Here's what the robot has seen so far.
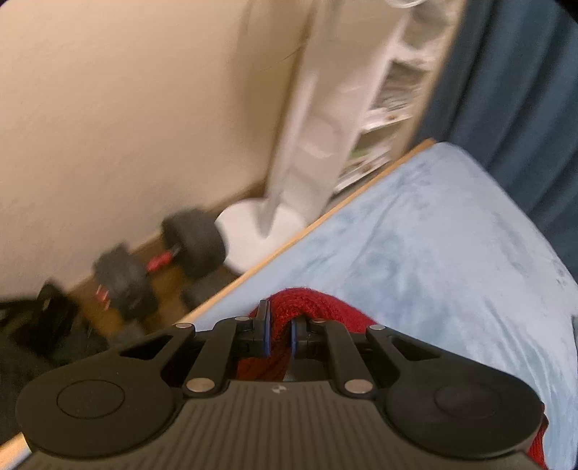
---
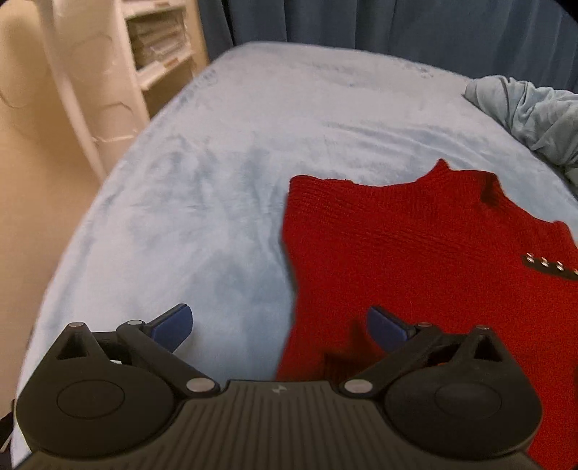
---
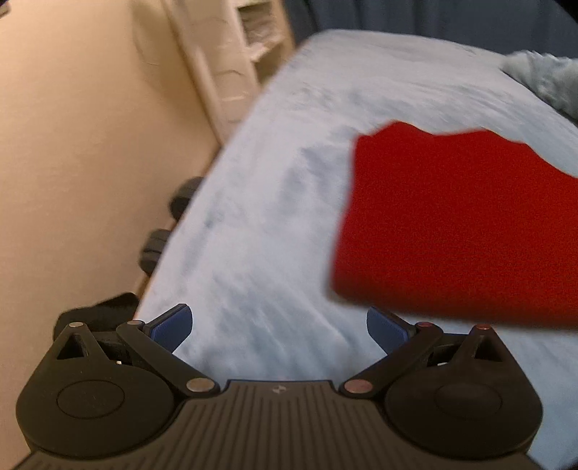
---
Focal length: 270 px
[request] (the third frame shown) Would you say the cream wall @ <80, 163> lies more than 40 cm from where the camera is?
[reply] yep
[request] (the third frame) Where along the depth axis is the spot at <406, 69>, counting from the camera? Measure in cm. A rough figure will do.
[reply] 59 cm
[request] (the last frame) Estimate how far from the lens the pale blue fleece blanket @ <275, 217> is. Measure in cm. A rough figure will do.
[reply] 32 cm
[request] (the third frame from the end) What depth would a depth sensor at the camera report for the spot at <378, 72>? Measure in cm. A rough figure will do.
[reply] 54 cm
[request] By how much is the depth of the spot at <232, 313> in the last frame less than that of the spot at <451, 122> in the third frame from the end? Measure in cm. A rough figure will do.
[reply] 58 cm
